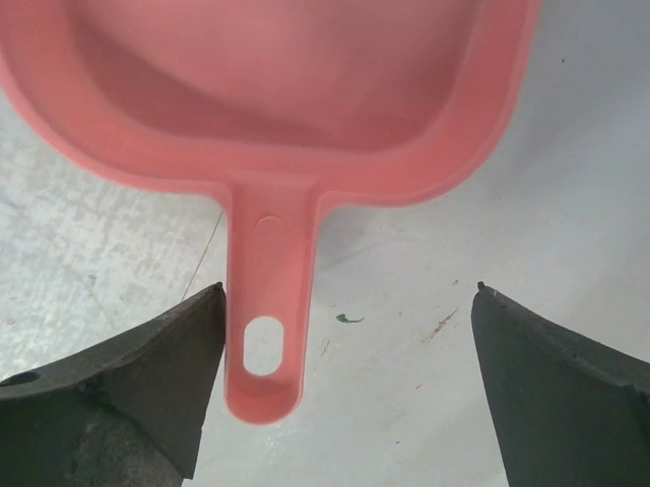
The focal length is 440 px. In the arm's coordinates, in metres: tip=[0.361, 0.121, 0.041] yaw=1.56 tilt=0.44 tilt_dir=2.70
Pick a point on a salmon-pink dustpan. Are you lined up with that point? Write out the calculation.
Salmon-pink dustpan: at (288, 107)
Where the gripper would land: (334, 248)
Gap right in the image: about -0.015 m
Gap up in the image: about 0.056 m
Image right, in the arm's axes = (cos(yaw), sin(yaw)) = (cos(1.56), sin(1.56)) = (0.011, 1.000)
Image up, in the arm's axes = (-sin(yaw), cos(yaw)) = (-1.000, 0.011)
Move = gap right * image right + gap up * image up = -0.015 * (0.011, 1.000) + 0.056 * (-1.000, 0.011) = (-0.056, -0.014) m
Goal = tip + move = (0.361, 0.121) + (-0.056, -0.014) = (0.305, 0.107) m
Distance to move = sqrt((-0.056)^2 + (-0.014)^2) = 0.058 m
Lined up (within 0.02 m)? 0.058 >= 0.02, so no
